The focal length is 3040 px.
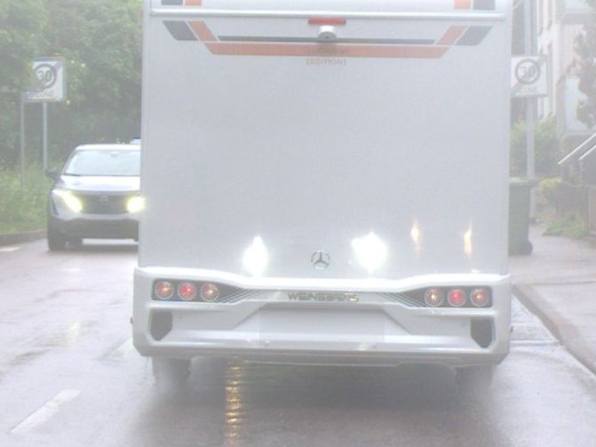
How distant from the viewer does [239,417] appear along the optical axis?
57.3 ft

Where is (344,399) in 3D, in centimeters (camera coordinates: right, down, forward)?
(26, 101, 1760)

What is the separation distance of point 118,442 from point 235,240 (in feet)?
7.55

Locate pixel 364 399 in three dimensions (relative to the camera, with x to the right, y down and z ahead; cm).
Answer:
(38, 101, 1761)

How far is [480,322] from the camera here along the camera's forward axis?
1754 cm

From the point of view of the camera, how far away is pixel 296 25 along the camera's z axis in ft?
57.7

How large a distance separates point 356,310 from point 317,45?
1533 mm

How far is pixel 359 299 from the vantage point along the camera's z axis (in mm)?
17532

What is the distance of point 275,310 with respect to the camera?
17530 mm

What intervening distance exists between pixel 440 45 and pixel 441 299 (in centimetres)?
145

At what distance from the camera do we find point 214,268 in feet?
57.6

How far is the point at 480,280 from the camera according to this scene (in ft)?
57.6

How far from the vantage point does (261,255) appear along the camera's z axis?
17.6m

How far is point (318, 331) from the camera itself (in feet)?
57.5

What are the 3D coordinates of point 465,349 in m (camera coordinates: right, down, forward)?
(0.96, 0.72, 17.54)
